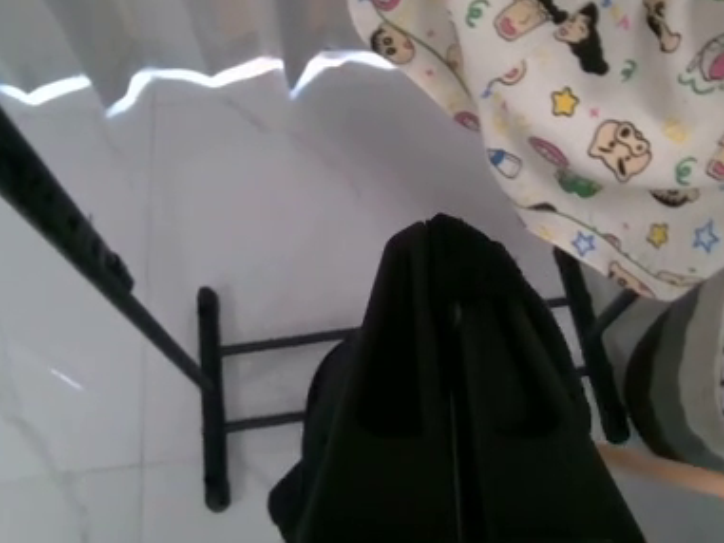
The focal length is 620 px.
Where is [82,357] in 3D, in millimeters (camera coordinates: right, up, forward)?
(-502, -156, 1127)

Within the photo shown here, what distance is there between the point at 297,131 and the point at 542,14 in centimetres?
90.6

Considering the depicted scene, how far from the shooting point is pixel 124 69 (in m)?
1.275

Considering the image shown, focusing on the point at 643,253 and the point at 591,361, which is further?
the point at 591,361

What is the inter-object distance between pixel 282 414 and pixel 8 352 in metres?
0.513

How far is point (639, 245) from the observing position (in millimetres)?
573

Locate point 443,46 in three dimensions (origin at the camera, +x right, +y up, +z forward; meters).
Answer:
(0.076, 0.208, 0.563)

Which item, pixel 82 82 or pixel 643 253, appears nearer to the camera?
pixel 643 253

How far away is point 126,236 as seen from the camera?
1229mm

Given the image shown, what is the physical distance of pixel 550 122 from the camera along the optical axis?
50.8 cm

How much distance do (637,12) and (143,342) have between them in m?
0.989

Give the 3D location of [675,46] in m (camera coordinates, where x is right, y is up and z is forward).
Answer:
(0.211, 0.151, 0.402)

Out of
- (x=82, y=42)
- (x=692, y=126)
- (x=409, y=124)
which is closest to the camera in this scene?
(x=692, y=126)

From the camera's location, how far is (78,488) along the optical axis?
1040mm

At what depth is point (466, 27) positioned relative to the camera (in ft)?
1.591

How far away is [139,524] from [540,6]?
0.971 meters

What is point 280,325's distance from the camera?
116.6cm

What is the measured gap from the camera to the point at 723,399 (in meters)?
0.683

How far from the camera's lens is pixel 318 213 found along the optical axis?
125.3 centimetres

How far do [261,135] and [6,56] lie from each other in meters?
0.499

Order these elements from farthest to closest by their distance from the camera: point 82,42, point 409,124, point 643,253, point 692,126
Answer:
point 409,124 → point 82,42 → point 643,253 → point 692,126

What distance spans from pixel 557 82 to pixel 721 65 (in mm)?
121
